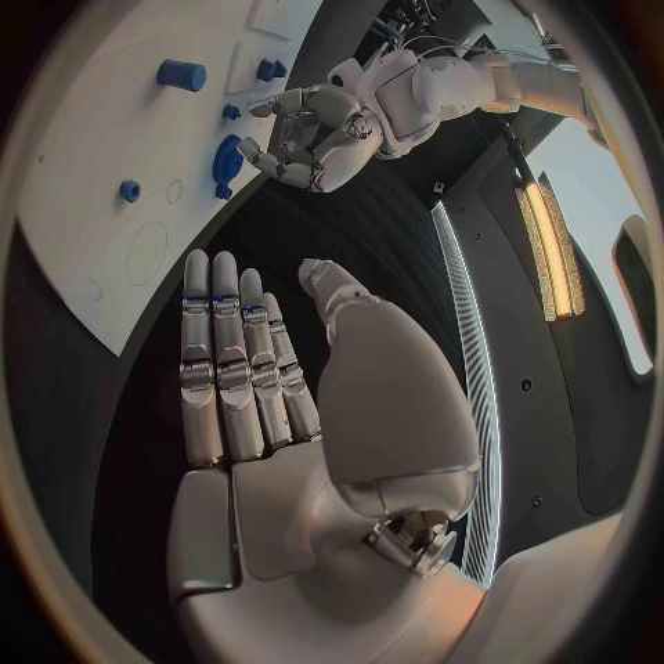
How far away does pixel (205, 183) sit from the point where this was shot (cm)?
About 18.9 cm.
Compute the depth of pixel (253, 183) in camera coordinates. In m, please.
About 0.385 m.
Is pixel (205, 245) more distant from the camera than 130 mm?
Yep.
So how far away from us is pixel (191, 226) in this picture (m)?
About 0.208 m.
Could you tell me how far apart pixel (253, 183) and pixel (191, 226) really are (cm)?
About 24.8 cm.
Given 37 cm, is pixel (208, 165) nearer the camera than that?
Yep.
